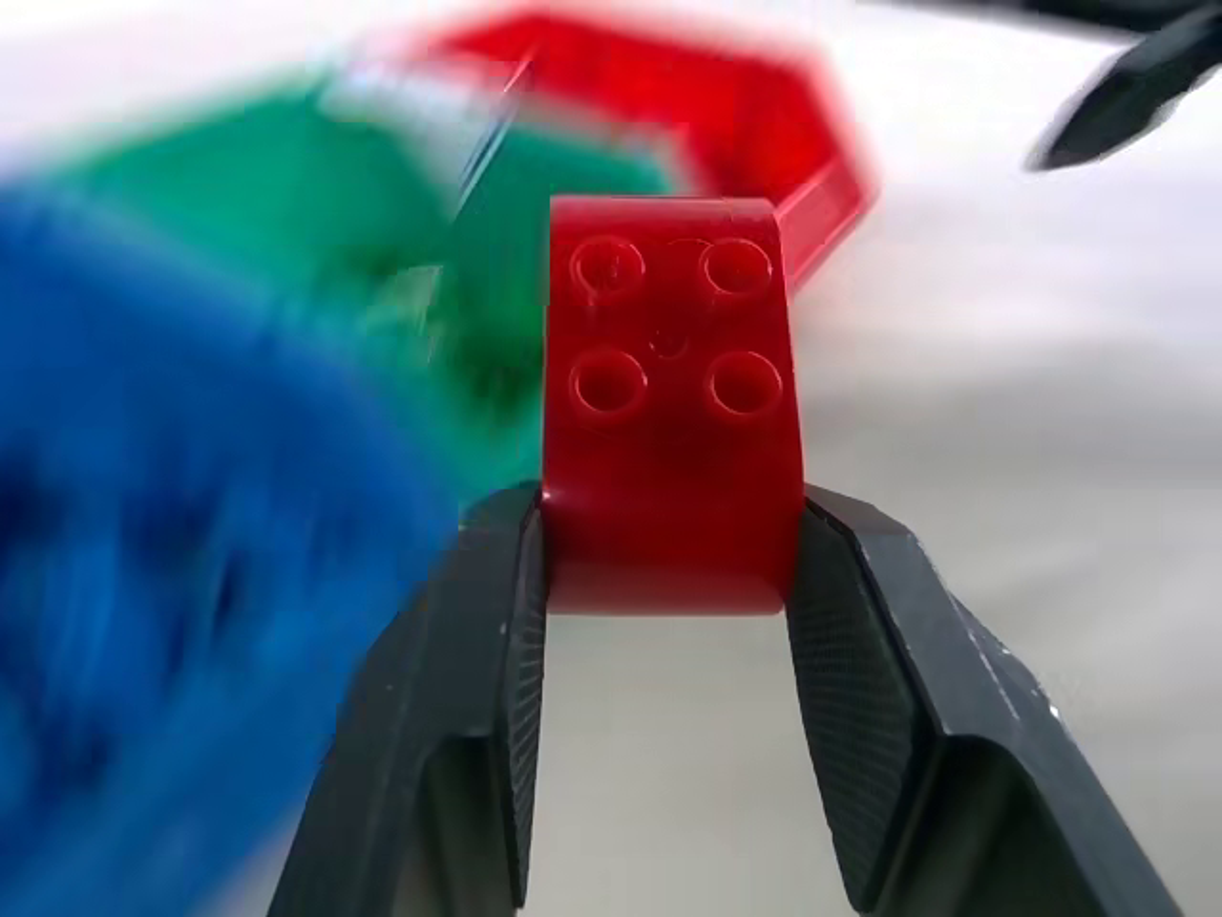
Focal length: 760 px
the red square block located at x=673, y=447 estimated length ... 0.057 metres
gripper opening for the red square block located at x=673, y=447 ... 0.031 metres
